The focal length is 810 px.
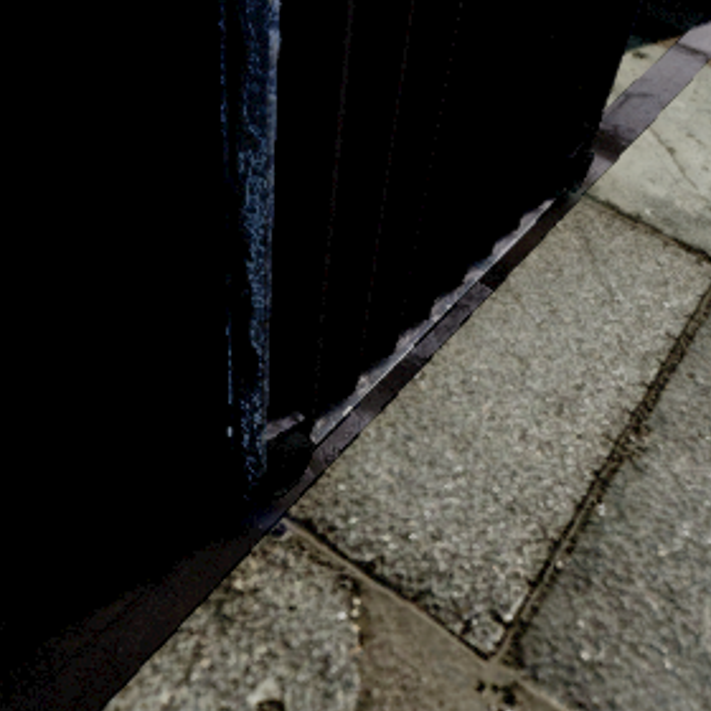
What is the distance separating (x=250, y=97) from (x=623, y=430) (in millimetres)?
3749

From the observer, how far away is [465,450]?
5.34 m

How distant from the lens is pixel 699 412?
5.73 metres

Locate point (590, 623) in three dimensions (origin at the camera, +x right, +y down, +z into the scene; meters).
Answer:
(1.37, 1.53, 4.58)

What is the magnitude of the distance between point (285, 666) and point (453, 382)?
227 centimetres

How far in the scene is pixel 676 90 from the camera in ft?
29.6

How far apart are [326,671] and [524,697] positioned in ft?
3.46

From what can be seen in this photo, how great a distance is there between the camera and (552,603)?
4.64 meters

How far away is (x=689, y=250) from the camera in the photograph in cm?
706

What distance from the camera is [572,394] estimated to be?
575 centimetres

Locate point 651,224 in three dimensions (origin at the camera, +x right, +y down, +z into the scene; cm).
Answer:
(278, -122, 726)

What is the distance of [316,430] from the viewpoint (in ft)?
17.1

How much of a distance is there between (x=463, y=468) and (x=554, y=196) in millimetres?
3154

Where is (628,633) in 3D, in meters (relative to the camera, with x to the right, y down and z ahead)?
(1.59, 1.59, 4.55)

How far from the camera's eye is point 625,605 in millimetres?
4666

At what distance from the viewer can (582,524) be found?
5.02 m
